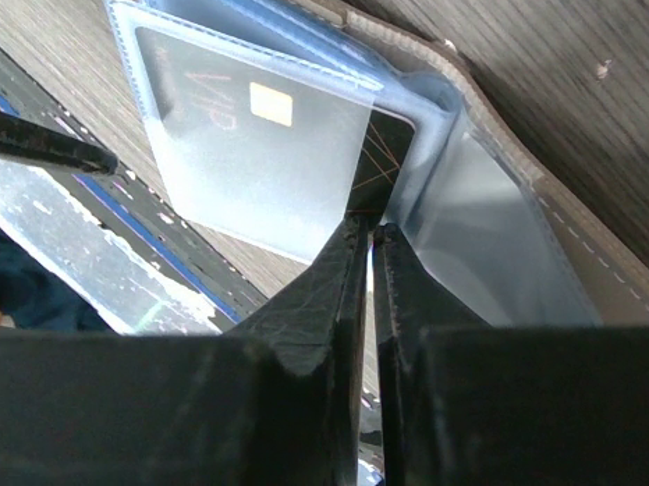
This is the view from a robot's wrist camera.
### does the black credit card at x=385, y=141 fall within 90 millimeters of gripper tips
[1] No
[2] Yes
[2]

